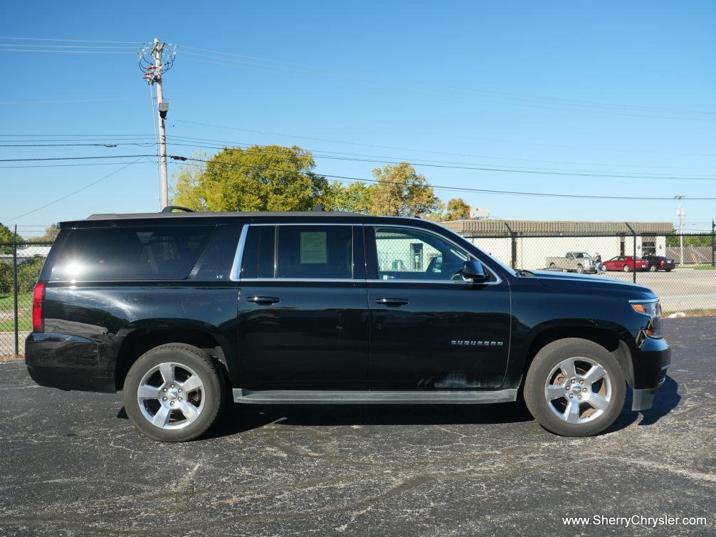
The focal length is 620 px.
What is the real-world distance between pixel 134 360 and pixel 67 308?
696 mm

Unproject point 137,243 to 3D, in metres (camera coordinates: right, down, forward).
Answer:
(-1.89, -0.22, 5.31)

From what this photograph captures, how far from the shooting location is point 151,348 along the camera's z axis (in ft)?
17.6

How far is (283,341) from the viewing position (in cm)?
507

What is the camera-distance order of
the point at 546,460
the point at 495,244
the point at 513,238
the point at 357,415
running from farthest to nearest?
the point at 495,244 → the point at 513,238 → the point at 357,415 → the point at 546,460

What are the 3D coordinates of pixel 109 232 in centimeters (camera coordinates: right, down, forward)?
(-212, -31, 532)

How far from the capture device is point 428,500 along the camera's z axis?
3900 mm

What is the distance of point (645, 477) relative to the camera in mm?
4267

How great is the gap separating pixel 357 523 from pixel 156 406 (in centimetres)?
238

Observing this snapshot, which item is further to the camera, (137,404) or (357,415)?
(357,415)

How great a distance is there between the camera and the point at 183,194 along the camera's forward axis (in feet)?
191

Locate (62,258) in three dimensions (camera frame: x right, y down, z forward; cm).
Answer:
(-248, -9, 523)

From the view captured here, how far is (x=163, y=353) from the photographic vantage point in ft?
16.9

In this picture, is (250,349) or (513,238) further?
(513,238)

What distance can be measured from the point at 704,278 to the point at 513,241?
95.5ft

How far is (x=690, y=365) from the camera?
27.7 feet

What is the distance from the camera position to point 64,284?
5175mm

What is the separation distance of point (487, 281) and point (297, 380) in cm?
177

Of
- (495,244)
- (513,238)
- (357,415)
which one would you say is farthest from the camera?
(495,244)

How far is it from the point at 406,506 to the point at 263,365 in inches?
71.0

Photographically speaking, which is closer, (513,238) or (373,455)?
(373,455)

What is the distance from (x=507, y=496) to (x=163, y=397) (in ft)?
9.42

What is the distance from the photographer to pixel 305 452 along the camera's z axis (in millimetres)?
4895
